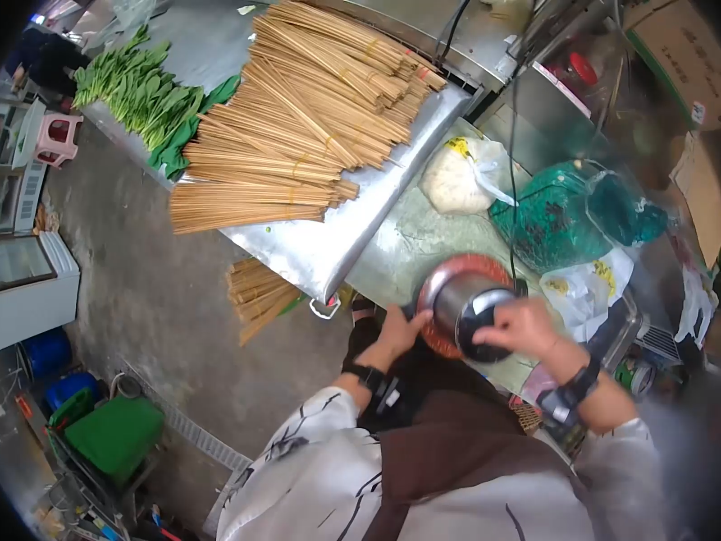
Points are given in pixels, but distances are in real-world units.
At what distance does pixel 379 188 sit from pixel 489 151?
12.39 inches

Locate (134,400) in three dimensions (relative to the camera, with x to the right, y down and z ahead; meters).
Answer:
(-1.844, 1.032, 1.488)

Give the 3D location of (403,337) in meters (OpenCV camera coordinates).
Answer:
(0.072, 0.114, 0.461)

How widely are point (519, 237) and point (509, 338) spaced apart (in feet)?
1.135

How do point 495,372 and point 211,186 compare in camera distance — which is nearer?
point 211,186

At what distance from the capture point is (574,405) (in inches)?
10.08

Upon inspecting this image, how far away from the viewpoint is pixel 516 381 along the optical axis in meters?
0.741

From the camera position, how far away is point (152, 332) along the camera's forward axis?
4.386ft

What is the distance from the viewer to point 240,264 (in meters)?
0.899

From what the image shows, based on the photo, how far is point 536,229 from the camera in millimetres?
499

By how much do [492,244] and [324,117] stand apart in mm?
534

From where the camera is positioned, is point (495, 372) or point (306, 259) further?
point (495, 372)

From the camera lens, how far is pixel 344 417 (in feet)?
1.115

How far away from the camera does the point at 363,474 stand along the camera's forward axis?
19.5cm

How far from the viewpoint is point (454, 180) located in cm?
59.1

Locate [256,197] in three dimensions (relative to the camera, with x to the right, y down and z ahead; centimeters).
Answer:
(-21.7, -15.1, 53.9)

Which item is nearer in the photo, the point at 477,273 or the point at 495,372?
the point at 477,273

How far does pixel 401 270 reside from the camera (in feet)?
2.305

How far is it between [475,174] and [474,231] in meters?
0.176

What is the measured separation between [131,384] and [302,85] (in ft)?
7.400

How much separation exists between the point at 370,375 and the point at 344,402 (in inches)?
2.44
